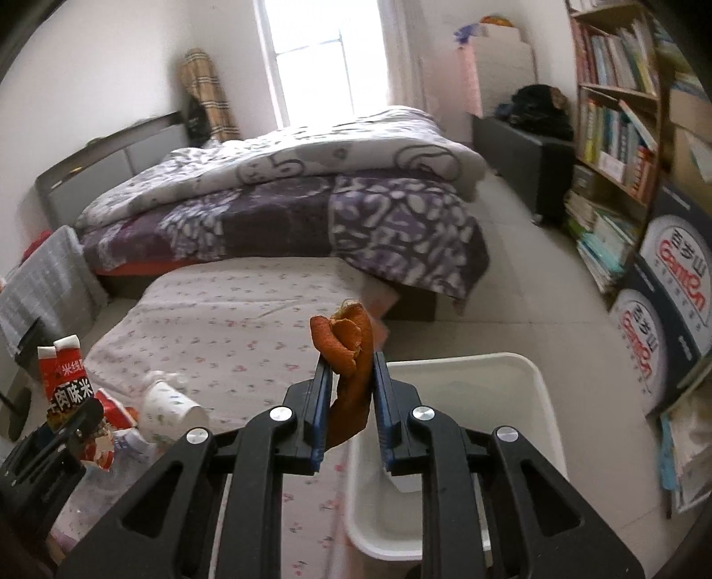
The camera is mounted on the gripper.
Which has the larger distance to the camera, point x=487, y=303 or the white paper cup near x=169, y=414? Point x=487, y=303 is deeper.
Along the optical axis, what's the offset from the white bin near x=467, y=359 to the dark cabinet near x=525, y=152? Just about 60.0 centimetres.
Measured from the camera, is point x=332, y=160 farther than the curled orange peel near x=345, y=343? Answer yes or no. Yes
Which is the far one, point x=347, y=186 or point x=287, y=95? point x=287, y=95
